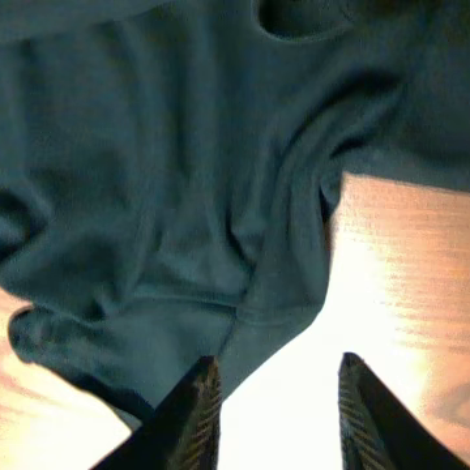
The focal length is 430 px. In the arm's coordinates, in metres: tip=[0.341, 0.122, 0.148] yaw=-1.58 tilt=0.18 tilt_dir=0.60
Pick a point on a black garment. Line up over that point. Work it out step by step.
Black garment: pixel (114, 141)
Where the gripper would land: (305, 224)
Error right in the image ≈ -0.113 m
Error up in the image ≈ 0.043 m
Image right, in the arm's axes = (cos(yaw), sin(yaw)) = (cos(-1.58), sin(-1.58)) = (-0.009, -1.000)
Image up, in the arm's axes = (-sin(yaw), cos(yaw)) = (1.000, -0.009)
Move = error right · image right + error up · image up = -0.113 · (-0.009, -1.000) + 0.043 · (1.000, -0.009) = (0.044, 0.113) m
New position = tip + move = (0.341, 0.122) + (0.044, 0.113) = (0.385, 0.235) m
Length of the move = √(0.044² + 0.113²) = 0.121 m
Lined up before the move (within 0.02 m)? 0.121 ≥ 0.02, so no
